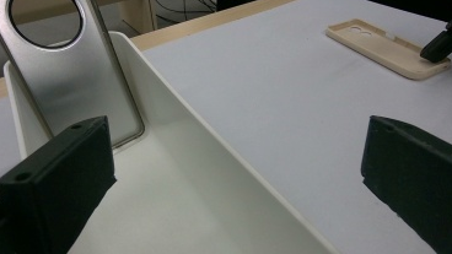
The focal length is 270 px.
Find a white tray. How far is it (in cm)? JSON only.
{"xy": [189, 203], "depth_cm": 21.9}
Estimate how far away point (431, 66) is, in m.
0.367
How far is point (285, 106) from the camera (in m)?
0.313
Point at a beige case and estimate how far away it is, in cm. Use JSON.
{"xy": [385, 48], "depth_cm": 41.3}
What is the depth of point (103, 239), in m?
0.196
